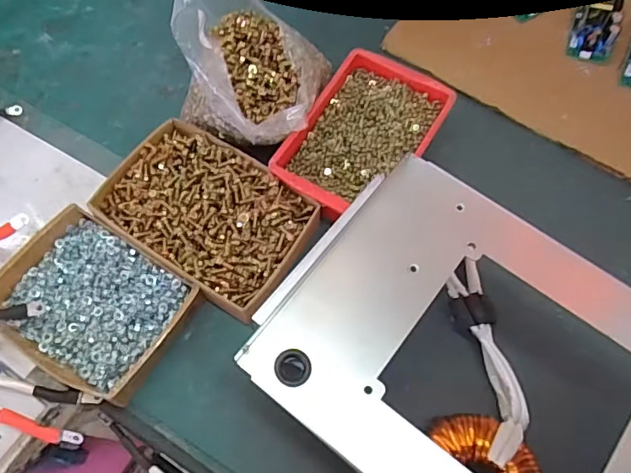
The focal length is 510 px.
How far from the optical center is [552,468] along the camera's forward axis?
0.472m

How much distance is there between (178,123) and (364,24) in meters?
0.295

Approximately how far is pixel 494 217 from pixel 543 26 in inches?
16.28

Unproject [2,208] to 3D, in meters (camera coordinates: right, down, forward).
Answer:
(-0.358, -0.032, 0.566)

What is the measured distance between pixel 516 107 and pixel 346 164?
0.240 meters

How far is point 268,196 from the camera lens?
0.529 m

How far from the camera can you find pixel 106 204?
0.536 m

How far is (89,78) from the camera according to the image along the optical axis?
2.122 ft

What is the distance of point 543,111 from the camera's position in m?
0.644

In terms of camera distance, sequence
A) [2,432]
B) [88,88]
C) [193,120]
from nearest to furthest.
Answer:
[2,432] < [193,120] < [88,88]

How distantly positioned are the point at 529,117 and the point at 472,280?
0.234 meters

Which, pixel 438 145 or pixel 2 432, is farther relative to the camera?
pixel 438 145

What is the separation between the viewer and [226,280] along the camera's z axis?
1.633 feet

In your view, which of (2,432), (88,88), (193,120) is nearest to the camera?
(2,432)

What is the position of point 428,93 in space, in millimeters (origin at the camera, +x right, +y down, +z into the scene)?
(129, -164, 593)

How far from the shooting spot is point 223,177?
547mm

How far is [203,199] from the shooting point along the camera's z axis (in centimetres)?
53.6

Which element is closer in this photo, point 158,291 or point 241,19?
point 158,291

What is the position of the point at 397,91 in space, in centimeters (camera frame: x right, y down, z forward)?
(9.3, -16.6, 59.3)

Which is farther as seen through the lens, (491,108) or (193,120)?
(491,108)

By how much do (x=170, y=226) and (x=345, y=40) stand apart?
34.8cm

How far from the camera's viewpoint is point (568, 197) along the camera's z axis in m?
0.606

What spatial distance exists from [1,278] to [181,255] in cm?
18.2
